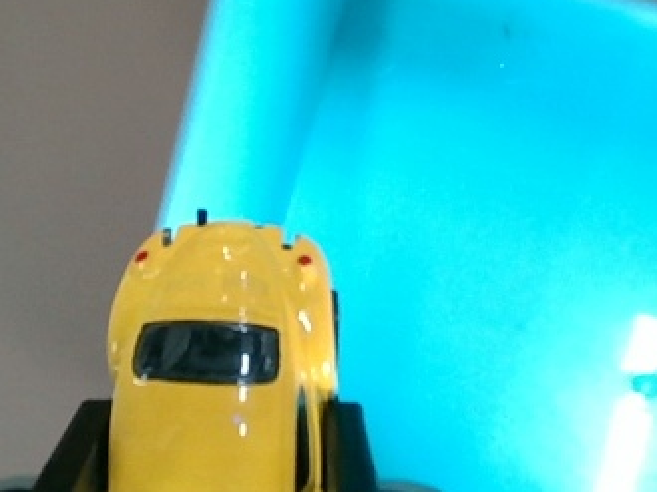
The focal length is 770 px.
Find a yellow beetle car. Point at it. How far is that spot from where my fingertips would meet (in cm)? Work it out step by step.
Where the fingertips would meet: pixel (224, 447), depth: about 16.4 cm
Yellow beetle car: pixel (223, 311), depth: about 13.9 cm
Ahead = object depth - fingertip depth = 13.9 - 16.4 = -2.5 cm
Right of the fingertips: about 0.2 cm
Down from the fingertips: about -3.4 cm
Straight-line distance = sqrt(ahead^2 + right^2 + down^2) = sqrt((-2.5)^2 + 0.2^2 + (-3.4)^2) = 4.2 cm
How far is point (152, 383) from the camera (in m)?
0.14
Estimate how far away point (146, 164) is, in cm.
32.8
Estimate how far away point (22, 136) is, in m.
0.35
